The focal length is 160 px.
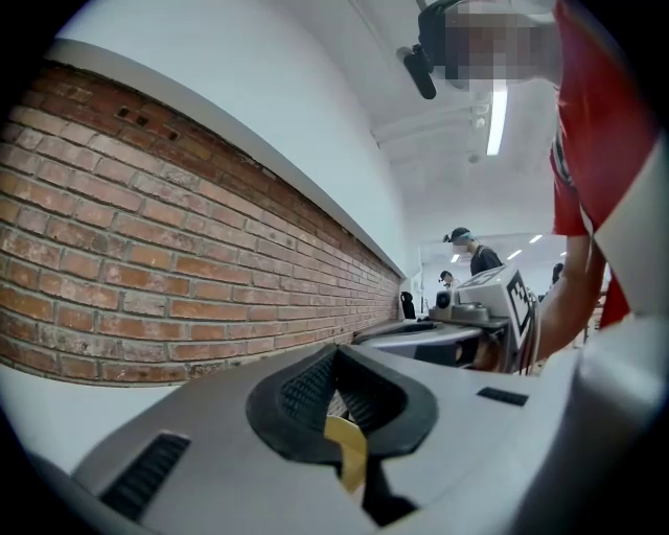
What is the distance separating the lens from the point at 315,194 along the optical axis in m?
0.702

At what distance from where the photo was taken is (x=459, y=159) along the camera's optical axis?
76.46 inches

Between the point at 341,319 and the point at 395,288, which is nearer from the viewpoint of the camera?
the point at 341,319

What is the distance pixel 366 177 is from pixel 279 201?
87.9cm

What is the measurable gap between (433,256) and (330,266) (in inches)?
136.38

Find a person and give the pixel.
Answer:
(468, 247)

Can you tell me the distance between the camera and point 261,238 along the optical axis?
56.6 cm

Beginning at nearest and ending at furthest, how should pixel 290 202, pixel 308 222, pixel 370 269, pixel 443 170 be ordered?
pixel 290 202 → pixel 308 222 → pixel 370 269 → pixel 443 170

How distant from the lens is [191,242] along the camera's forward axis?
1.173 ft

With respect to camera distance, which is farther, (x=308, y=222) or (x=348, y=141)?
(x=348, y=141)

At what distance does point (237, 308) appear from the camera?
1.538 ft

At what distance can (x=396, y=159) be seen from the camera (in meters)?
2.272

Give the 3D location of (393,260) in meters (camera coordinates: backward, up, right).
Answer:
(-1.754, 0.081, 0.660)

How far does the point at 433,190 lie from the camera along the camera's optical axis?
2926 millimetres

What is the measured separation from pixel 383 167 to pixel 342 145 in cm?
123.3

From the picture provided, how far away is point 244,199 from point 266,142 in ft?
0.692

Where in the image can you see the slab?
(349, 450)

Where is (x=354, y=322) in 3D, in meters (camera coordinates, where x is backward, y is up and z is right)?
(-1.175, -0.421, 0.145)

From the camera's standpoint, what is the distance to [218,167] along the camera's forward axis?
0.412 metres
